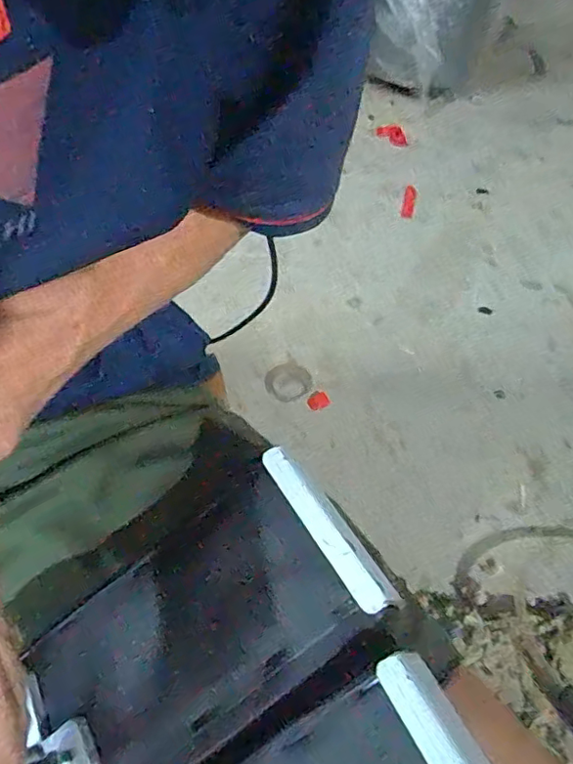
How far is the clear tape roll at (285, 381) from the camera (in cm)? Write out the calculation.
Edge pixels: (267, 391), (309, 372)
Physical span ≈ 6.2 cm
Apparent span = √((309 - 267)² + (391 - 372)²) = 46 px
Focal length ≈ 550 px
Depth = focal length × physical span / apparent span = 550 × 6.2 / 46 = 74.1 cm
